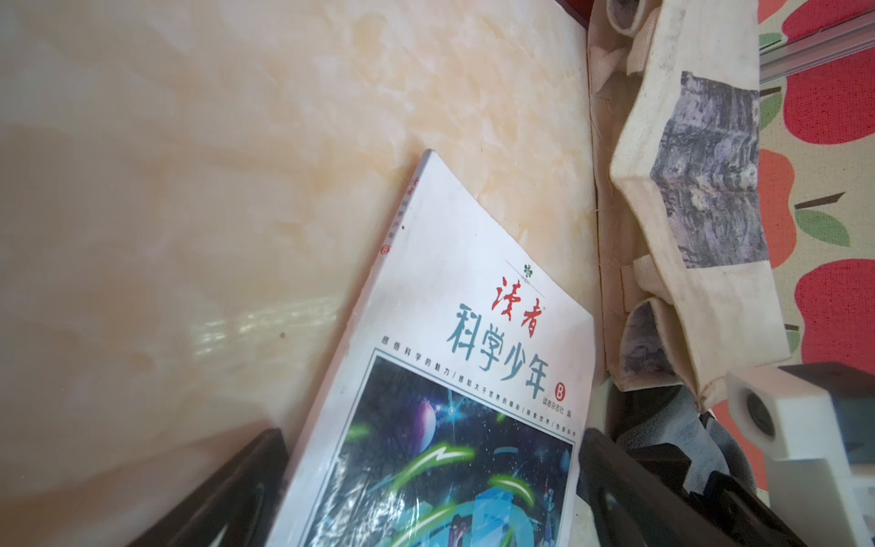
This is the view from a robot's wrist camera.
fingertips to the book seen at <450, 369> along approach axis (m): 0.045
